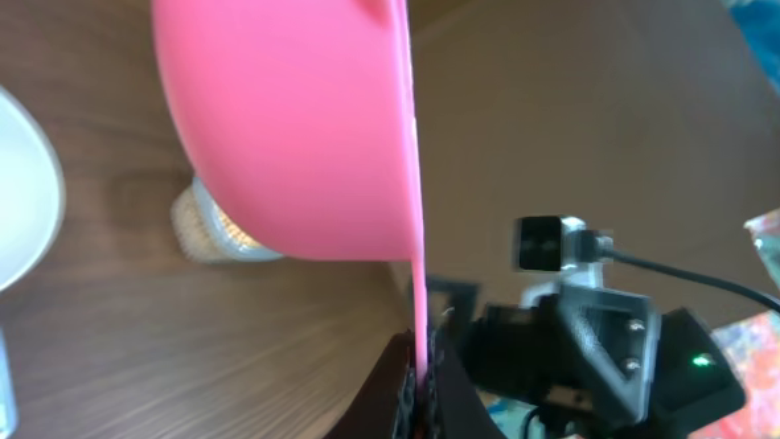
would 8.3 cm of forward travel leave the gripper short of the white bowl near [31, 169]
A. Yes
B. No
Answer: A
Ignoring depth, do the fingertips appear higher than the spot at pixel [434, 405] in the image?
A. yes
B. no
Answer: A
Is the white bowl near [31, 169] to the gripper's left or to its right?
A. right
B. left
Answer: B
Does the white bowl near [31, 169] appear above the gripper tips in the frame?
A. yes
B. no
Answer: A
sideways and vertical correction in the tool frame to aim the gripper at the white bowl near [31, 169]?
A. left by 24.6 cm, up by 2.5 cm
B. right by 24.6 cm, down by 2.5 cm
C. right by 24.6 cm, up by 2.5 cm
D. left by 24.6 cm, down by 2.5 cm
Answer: D
